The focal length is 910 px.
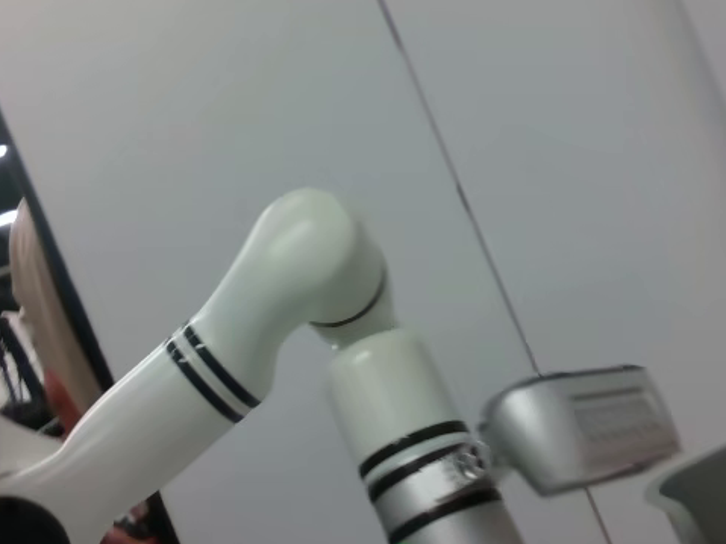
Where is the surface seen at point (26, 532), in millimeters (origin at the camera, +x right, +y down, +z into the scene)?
(-179, 139, 485)

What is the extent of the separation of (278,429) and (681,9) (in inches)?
22.84

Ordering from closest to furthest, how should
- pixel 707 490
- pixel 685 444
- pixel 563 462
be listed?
pixel 563 462, pixel 707 490, pixel 685 444

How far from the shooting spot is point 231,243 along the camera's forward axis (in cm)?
96.6

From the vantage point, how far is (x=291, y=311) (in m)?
0.502

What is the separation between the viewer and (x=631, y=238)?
921 millimetres

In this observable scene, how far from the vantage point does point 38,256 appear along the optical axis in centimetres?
102.0

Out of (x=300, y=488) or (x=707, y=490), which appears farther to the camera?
(x=300, y=488)

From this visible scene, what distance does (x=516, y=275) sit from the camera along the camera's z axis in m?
0.934

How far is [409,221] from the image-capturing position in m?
0.945

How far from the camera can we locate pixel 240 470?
96.3cm

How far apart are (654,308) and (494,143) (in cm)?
22.8

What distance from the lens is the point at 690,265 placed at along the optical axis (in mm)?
914

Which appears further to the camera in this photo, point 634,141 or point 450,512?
point 634,141

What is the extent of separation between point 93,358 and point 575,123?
56.3 centimetres

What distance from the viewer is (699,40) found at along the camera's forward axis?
2.992ft

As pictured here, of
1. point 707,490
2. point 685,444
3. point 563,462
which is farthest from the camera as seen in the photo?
point 685,444

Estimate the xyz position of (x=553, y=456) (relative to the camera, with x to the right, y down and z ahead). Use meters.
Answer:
(0.091, 0.088, 0.440)

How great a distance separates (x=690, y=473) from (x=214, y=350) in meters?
0.299

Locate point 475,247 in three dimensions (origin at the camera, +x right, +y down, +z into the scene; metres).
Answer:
(0.114, -0.025, 0.938)

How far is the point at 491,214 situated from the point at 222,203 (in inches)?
11.08

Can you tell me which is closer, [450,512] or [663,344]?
[450,512]

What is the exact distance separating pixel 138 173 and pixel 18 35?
19.8 cm
